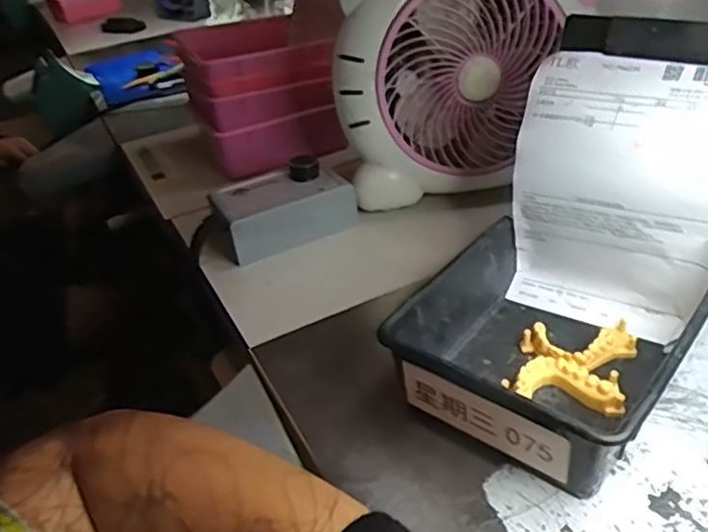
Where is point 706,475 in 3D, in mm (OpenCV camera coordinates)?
(206, 123, 378)

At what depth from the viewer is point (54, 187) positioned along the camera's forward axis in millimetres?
881

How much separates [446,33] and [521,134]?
7.43 inches

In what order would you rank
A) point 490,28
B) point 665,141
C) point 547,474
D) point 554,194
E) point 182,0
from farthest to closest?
1. point 182,0
2. point 490,28
3. point 554,194
4. point 665,141
5. point 547,474

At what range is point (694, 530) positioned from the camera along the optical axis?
0.352 metres

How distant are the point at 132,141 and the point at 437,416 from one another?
26.04 inches

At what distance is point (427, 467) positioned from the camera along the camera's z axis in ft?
1.312

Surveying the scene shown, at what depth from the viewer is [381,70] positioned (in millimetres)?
603

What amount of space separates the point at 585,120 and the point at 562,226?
83 mm

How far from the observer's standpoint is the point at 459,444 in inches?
16.32

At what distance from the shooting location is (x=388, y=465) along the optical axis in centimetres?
40.5

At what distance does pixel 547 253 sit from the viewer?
513mm

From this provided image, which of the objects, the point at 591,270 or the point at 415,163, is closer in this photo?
the point at 591,270

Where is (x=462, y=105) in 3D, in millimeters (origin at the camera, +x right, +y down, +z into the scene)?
(106, -157, 631)

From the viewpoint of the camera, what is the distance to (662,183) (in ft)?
1.391

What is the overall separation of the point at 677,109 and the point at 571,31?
0.309 ft

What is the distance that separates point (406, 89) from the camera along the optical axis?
0.618 m

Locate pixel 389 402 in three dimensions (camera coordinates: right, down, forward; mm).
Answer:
(24, 93, 441)

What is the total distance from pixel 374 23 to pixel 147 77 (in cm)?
60.9

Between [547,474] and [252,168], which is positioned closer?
[547,474]

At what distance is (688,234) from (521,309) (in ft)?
0.455

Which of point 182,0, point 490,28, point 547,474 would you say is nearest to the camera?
point 547,474
